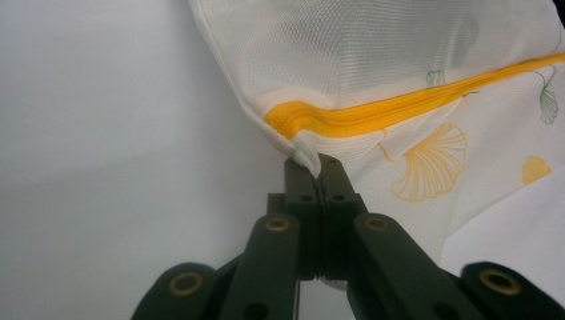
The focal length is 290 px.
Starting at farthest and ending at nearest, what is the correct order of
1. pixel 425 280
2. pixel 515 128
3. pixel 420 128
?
1. pixel 515 128
2. pixel 420 128
3. pixel 425 280

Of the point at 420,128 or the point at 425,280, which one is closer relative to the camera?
the point at 425,280

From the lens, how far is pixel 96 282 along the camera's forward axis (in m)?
0.108

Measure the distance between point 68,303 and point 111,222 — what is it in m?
0.031

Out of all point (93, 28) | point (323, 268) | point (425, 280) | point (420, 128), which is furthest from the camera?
point (420, 128)

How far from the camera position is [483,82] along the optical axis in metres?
0.211

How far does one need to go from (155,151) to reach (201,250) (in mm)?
49

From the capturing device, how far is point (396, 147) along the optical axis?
176 mm

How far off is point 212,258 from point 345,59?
0.130m

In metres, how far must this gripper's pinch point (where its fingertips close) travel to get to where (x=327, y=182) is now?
0.022

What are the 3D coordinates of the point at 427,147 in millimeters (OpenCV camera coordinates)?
(93, -8, 185)

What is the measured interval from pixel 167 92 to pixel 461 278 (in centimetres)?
13.9

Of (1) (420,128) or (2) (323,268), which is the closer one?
(2) (323,268)

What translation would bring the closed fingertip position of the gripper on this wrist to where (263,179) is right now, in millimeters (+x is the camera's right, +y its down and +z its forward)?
(-20, 2, 35)

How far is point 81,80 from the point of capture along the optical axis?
0.130 metres

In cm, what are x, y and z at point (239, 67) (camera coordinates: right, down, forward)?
(-2.1, -4.4, 13.7)

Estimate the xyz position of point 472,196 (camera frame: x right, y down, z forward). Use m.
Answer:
(0.135, 0.026, 0.205)

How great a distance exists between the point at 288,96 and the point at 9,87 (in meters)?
0.118

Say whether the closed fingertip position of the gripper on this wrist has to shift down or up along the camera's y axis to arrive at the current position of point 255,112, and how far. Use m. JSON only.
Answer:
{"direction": "up", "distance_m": 0.029}

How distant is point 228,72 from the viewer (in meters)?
0.137

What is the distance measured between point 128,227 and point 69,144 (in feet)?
0.139

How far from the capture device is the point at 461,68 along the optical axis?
0.205 metres

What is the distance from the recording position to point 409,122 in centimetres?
18.1

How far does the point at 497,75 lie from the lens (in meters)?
0.217

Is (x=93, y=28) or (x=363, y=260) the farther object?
(x=93, y=28)

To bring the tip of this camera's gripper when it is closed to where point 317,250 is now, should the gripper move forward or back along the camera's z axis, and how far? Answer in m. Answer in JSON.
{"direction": "back", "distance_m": 0.032}

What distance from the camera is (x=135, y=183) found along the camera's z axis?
0.409 ft
